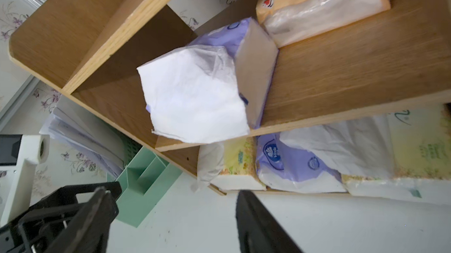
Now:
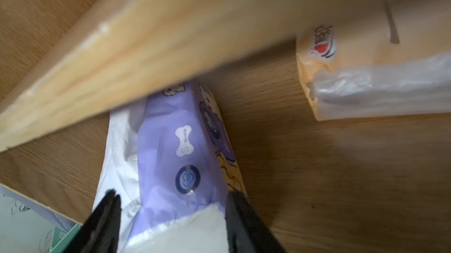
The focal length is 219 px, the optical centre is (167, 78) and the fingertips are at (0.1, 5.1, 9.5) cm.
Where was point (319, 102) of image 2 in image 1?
[269, 34]
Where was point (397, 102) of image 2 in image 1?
[306, 26]
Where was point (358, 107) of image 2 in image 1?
[291, 33]
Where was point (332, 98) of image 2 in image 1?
[275, 30]
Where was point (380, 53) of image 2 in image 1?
out of view
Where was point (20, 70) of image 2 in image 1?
[88, 42]
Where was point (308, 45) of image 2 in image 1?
[261, 1]
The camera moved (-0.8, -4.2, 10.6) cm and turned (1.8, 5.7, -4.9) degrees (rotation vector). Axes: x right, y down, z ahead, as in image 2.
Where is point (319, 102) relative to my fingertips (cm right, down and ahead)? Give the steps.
In image 1: (269, 34)
Lens distortion: small
Without the rotation = (269, 34) rotated by (-1.8, -5.7, 4.9) degrees = (246, 50)
Parallax in x = 246 - 319 = -73 px
Pixels from centre = 246 - 167 = 79 px
Depth = (focal length * move right - pixels from centre * move ahead) / parallax = (219 * (-0.8) - 79 * 10.6) / (-73) = (-175.2 - 837.4) / (-73) = -1012.6 / (-73) = 13.9 cm
Right of the camera = (x - centre x) * depth / focal length = (319 - 167) * 13.9 / 219 = 9.6 cm
Down from the camera = (y - centre y) * depth / focal length = (102 - 78) * 13.9 / 219 = 1.5 cm
From the fingertips = (right, down, depth) - fingertips = (9.6, 1.5, 13.9) - (0.1, 5.1, 9.5) = (9.5, -3.6, 4.4) cm
Is that point where the fingertips would close? no
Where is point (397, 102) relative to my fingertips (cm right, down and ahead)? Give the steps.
In image 1: (306, 26)
Lens distortion: small
Without the rotation = (306, 26) rotated by (-1.8, -5.7, 4.9) degrees = (280, 46)
Parallax in x = 280 - 397 = -117 px
Pixels from centre = 280 - 167 = 113 px
Depth = (focal length * move right - pixels from centre * move ahead) / parallax = (219 * (-0.8) - 113 * 10.6) / (-117) = (-175.2 - 1197.8) / (-117) = -1373 / (-117) = 11.7 cm
Right of the camera = (x - centre x) * depth / focal length = (397 - 167) * 11.7 / 219 = 12.3 cm
Down from the camera = (y - centre y) * depth / focal length = (102 - 78) * 11.7 / 219 = 1.3 cm
From the fingertips = (right, down, depth) - fingertips = (12.3, 1.3, 11.7) - (0.1, 5.1, 9.5) = (12.2, -3.8, 2.2) cm
Is that point where the fingertips would close? no
